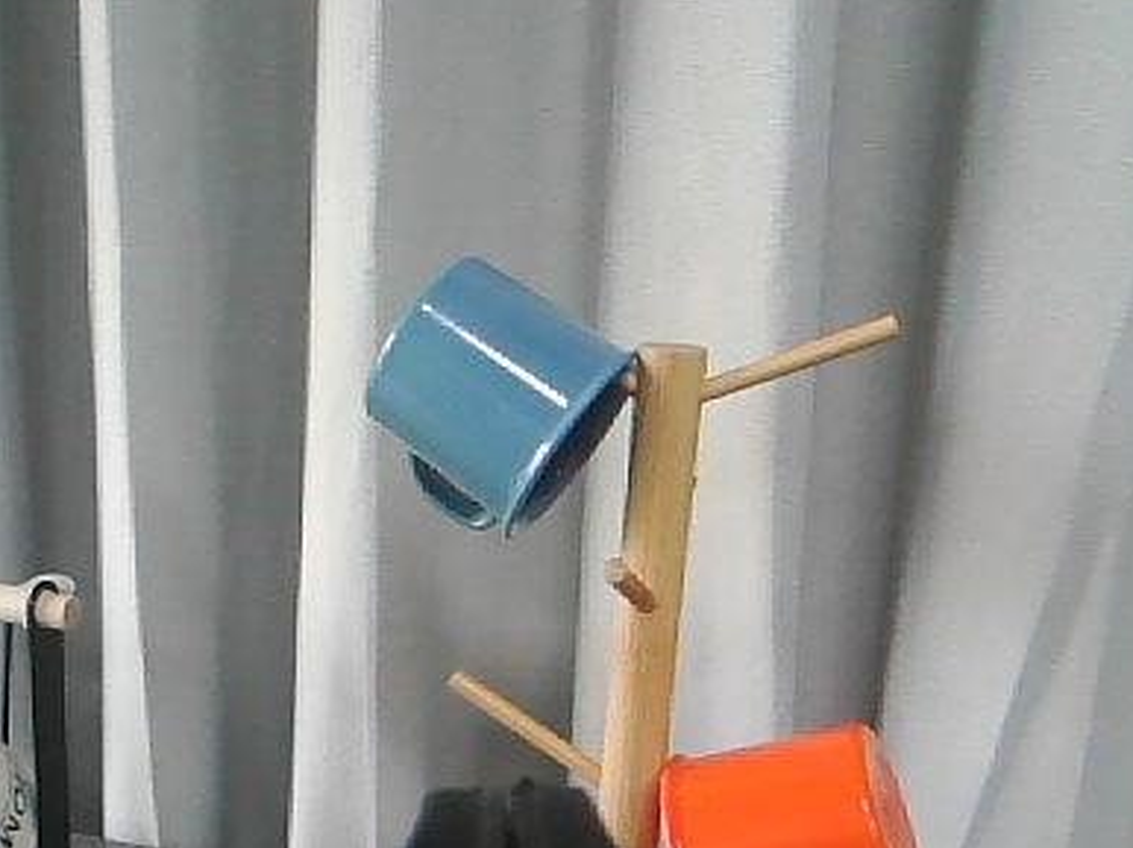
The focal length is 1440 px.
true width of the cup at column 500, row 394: 7.6 cm
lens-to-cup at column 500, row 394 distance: 45.9 cm
